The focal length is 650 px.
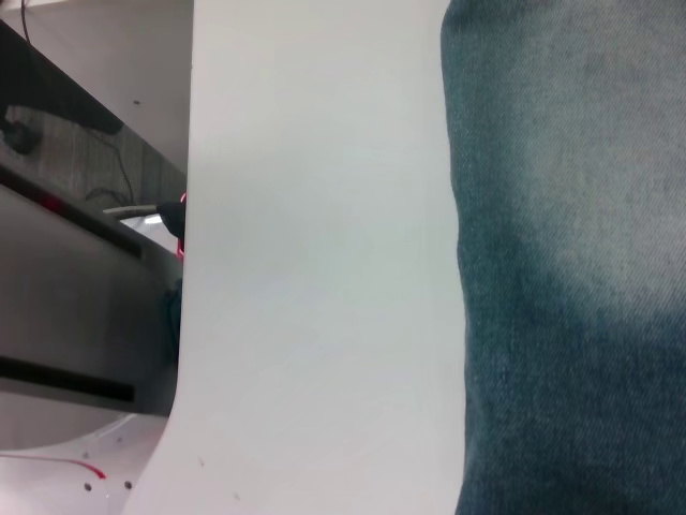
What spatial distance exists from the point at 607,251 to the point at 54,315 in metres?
0.448

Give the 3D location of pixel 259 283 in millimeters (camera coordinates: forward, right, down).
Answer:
(247, -34, 9)

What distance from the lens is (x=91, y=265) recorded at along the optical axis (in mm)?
565

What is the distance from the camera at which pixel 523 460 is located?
18.7 centimetres

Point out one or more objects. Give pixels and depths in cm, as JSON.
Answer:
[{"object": "table", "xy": [322, 268], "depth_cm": 24.1}]

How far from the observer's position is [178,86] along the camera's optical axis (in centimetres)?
69.3

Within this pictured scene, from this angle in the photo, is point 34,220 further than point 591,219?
Yes

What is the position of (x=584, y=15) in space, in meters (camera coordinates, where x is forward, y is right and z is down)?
(0.227, 0.081, -0.084)

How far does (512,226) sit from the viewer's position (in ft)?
0.683

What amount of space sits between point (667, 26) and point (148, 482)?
0.240 m

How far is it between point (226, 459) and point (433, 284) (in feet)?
0.312

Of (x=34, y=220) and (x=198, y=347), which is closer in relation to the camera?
(x=198, y=347)

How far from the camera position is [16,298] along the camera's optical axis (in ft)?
1.598

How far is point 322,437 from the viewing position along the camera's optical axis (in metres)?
0.222

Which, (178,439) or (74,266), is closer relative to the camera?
(178,439)

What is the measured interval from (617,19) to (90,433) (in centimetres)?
64.0

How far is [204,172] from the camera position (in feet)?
0.890

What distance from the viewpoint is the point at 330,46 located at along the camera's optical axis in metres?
0.269
